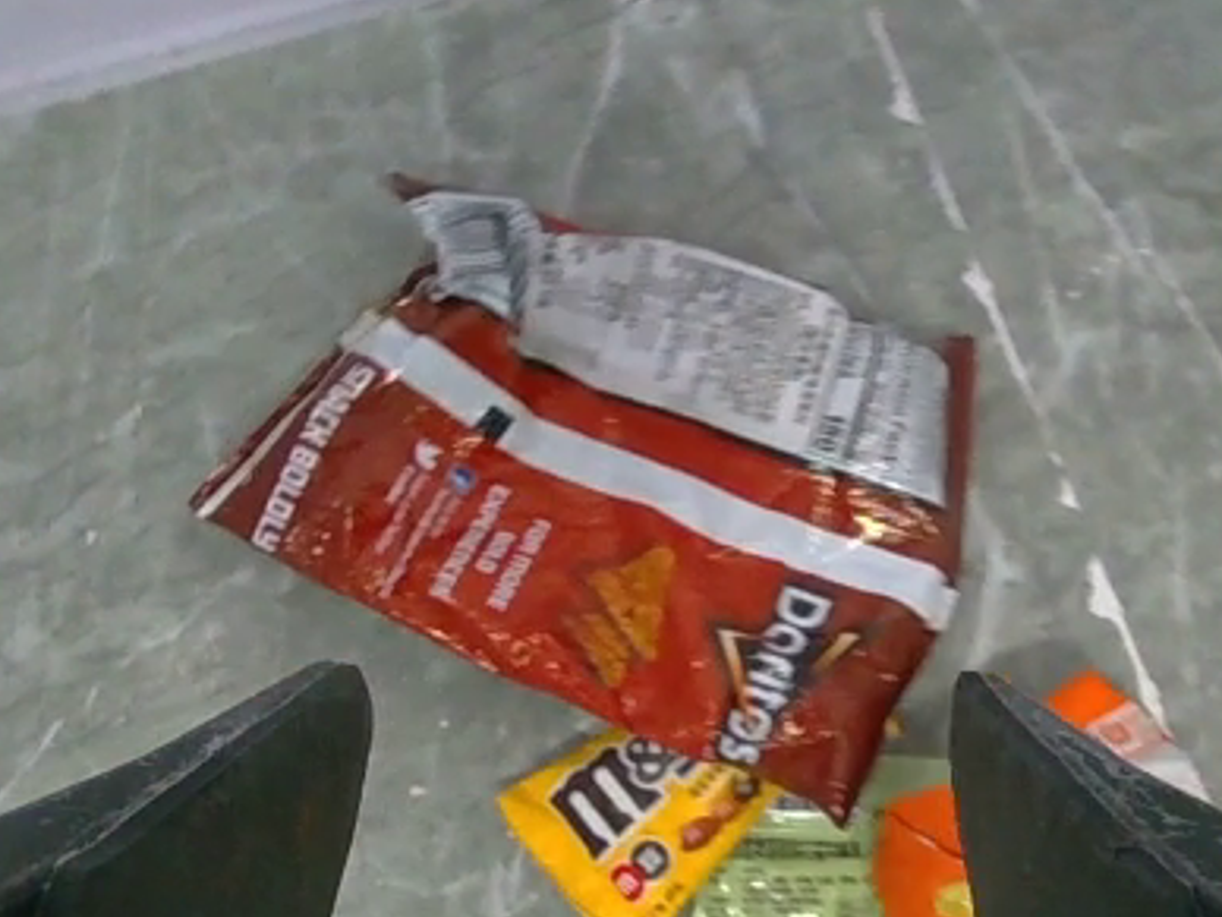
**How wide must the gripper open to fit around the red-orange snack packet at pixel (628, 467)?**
~140 mm

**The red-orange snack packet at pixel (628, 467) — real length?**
~209 mm

